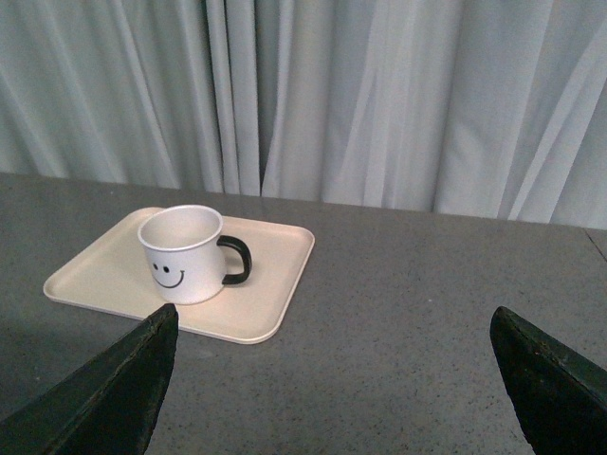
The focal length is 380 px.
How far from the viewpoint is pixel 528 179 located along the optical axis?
1.788ft

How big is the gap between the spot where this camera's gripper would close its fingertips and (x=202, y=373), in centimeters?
30.8

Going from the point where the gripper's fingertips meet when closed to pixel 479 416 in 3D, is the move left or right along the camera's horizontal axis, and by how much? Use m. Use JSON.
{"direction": "right", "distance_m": 0.146}

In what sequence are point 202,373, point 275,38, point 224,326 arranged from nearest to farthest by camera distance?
1. point 202,373
2. point 224,326
3. point 275,38

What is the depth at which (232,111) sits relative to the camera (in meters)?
0.61

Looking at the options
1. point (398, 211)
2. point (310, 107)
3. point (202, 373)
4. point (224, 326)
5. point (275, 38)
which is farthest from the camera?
point (398, 211)

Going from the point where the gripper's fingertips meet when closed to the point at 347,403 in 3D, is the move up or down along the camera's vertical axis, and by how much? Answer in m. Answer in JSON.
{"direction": "down", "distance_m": 0.132}

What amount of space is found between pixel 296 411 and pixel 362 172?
391 mm

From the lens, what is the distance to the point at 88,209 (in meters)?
0.66

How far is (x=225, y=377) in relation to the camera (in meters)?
0.36

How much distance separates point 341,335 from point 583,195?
1.415 ft

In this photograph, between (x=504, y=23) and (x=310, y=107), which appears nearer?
(x=504, y=23)

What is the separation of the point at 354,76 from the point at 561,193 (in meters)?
0.36

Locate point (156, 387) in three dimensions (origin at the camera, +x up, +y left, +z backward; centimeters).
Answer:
(-3.6, 3.4, -8.7)

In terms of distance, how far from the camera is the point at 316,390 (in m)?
0.35

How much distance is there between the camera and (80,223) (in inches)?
24.30

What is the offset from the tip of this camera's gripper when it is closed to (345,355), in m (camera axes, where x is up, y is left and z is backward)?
(-0.104, -0.035, -0.283)

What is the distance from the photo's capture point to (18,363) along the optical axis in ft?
1.24

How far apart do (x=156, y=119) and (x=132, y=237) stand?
0.21 meters

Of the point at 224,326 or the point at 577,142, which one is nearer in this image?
the point at 224,326

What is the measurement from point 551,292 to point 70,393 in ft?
1.73

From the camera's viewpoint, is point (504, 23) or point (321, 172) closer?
point (504, 23)

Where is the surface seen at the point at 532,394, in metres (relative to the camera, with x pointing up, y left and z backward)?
(-0.036, -0.051, -0.083)

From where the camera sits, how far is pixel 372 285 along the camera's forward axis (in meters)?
0.47

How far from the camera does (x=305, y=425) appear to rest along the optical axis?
1.056ft

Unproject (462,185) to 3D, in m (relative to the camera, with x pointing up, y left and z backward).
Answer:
(0.073, -0.246, -0.583)

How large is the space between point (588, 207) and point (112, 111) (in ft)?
2.64
